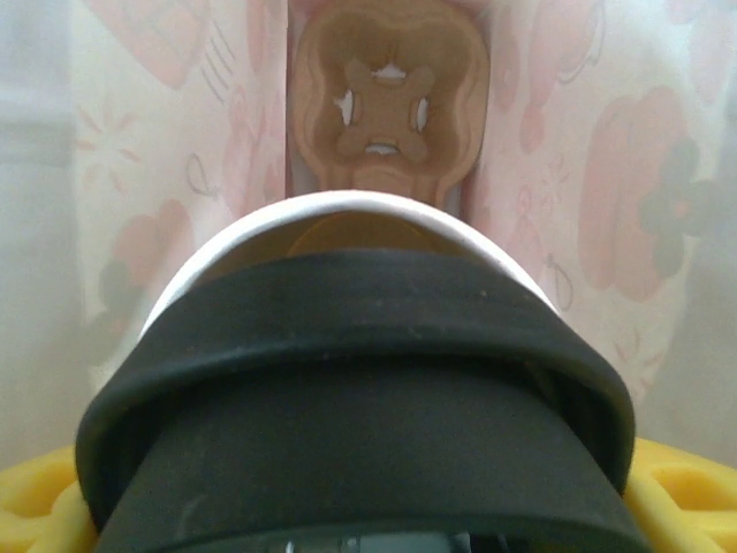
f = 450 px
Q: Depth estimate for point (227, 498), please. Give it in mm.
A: approx. 44 millimetres
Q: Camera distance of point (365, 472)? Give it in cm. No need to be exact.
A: approx. 4 centimetres
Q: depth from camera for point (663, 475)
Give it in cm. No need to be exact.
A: approx. 7 centimetres
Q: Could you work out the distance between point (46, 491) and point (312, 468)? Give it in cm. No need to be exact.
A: approx. 5 centimetres
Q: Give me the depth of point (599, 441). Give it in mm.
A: approx. 67 millimetres
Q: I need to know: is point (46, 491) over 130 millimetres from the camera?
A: no
